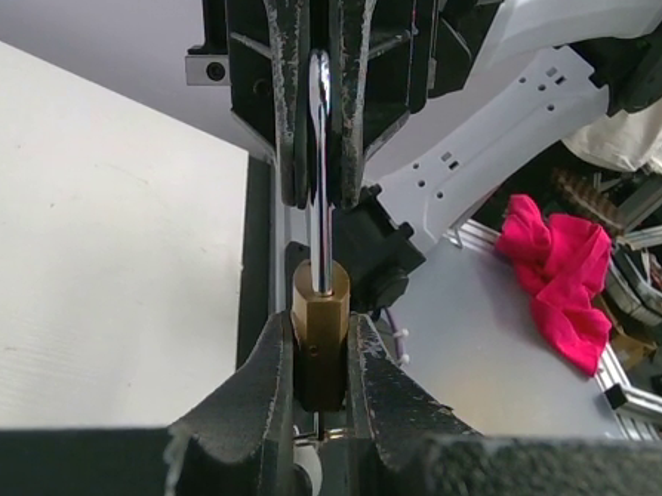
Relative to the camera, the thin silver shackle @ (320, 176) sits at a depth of 11 cm.
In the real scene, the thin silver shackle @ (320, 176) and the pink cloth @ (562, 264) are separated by 83 cm, point to point.
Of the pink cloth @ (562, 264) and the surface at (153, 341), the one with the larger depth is the pink cloth @ (562, 264).
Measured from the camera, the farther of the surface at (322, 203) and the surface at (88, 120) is the surface at (88, 120).
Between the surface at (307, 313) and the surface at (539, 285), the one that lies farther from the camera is the surface at (539, 285).
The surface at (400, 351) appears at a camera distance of 62 cm.
